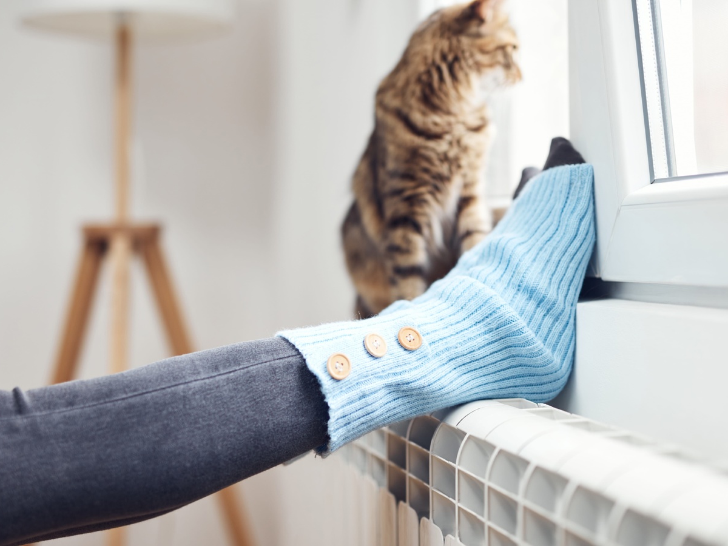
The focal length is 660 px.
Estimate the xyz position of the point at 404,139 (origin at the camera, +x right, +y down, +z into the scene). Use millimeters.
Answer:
(55, -183, 901)

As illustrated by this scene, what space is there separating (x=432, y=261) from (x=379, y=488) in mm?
375

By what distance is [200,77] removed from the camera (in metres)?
1.78

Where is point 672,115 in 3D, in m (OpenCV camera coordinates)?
(0.27, -0.14, 0.56)

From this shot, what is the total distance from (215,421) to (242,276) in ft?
4.66

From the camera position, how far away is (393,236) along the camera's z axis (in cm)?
90

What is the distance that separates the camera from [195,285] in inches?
71.1

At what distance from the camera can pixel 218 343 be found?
1.84 m

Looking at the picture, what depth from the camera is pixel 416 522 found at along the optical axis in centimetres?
52

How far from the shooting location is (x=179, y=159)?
69.8 inches

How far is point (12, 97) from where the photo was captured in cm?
164

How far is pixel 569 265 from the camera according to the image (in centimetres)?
59

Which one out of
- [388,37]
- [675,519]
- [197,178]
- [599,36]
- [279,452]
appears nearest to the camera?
[675,519]

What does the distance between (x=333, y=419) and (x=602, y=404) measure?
0.23 metres

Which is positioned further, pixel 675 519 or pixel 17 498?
pixel 17 498

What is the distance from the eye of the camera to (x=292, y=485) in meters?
0.84

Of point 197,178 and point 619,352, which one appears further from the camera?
point 197,178

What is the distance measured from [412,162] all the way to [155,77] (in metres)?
1.12

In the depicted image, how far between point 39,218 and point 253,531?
3.20 ft

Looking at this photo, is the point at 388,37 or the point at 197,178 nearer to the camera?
the point at 388,37

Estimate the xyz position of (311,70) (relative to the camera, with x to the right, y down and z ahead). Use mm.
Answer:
(-120, -467, 1527)

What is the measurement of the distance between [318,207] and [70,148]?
683mm

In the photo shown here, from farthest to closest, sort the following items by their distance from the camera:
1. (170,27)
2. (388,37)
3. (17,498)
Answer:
(170,27), (388,37), (17,498)
